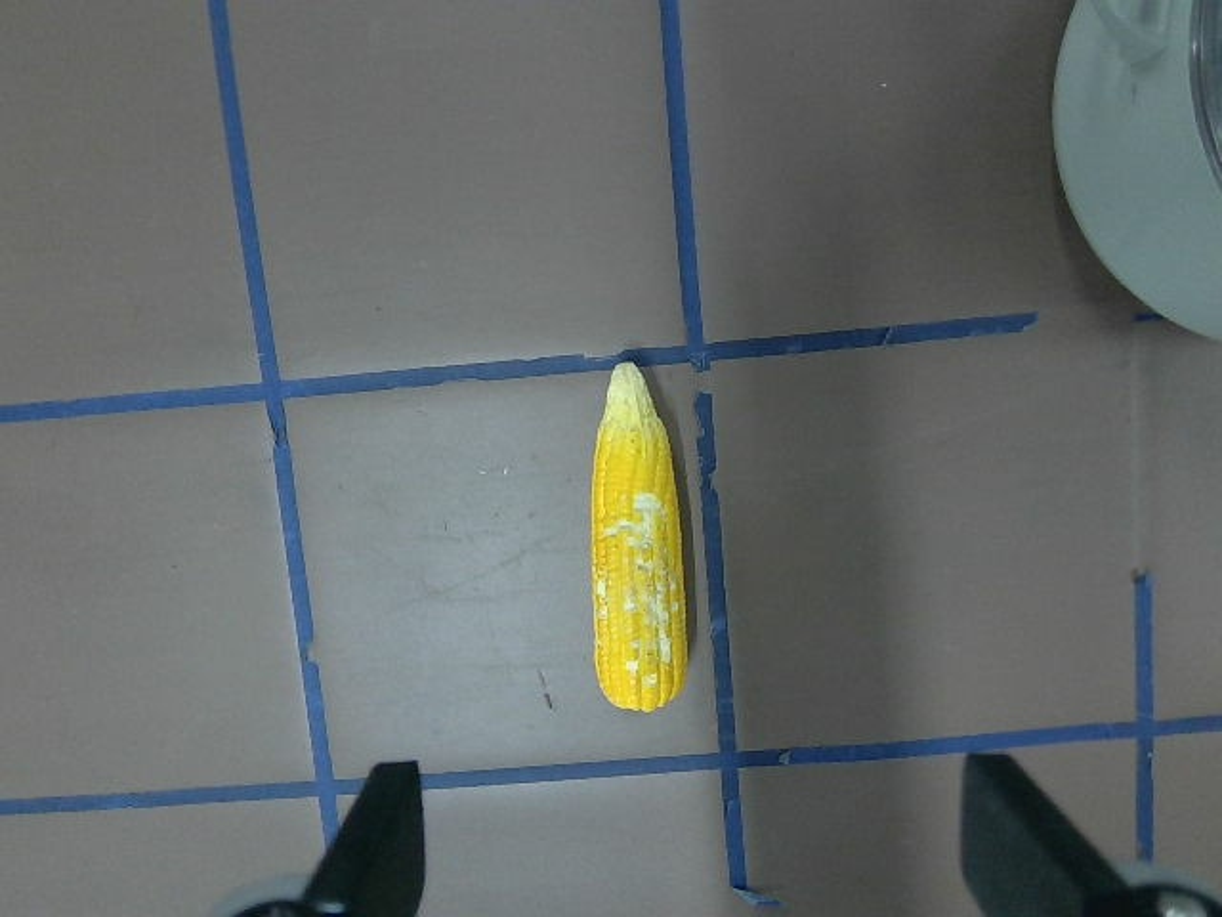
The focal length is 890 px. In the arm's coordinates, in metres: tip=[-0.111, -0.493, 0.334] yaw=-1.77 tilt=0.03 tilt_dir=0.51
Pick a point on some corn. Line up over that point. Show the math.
Corn: at (634, 501)
Going straight down, the gripper lands at: (657, 524)
Error right in the picture ≈ -0.011 m
Error up in the picture ≈ 0.012 m
Picture right, in the arm's axes = (cos(yaw), sin(yaw)) = (cos(-1.77), sin(-1.77)) = (-0.198, -0.980)
Picture up, in the arm's axes = (-sin(yaw), cos(yaw)) = (0.980, -0.198)
Move = error right × picture right + error up × picture up = -0.011 × (-0.198, -0.980) + 0.012 × (0.980, -0.198) = (0.014, 0.008) m
Target = tip + move = (-0.111, -0.493) + (0.014, 0.008) = (-0.097, -0.485) m
Distance to move = √(0.014² + 0.008²) = 0.016 m
Lined up before moving (within 0.02 m)? 0.016 < 0.02, so yes
